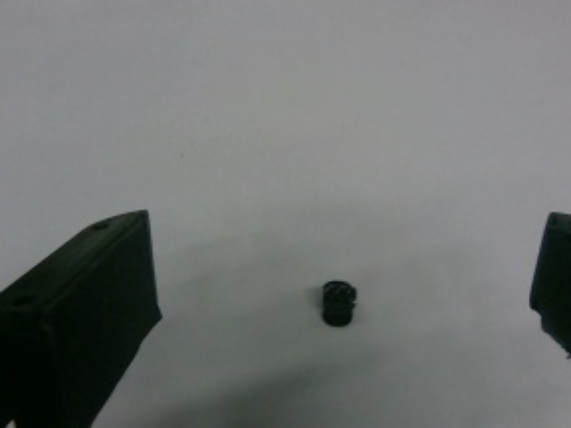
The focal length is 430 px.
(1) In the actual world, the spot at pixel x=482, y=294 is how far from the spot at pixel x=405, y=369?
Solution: Approximately 4.2 cm
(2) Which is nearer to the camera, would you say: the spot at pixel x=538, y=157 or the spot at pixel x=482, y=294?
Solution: The spot at pixel x=482, y=294
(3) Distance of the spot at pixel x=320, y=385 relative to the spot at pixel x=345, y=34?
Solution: Approximately 17.5 cm
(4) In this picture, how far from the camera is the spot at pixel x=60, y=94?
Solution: Approximately 20.6 cm
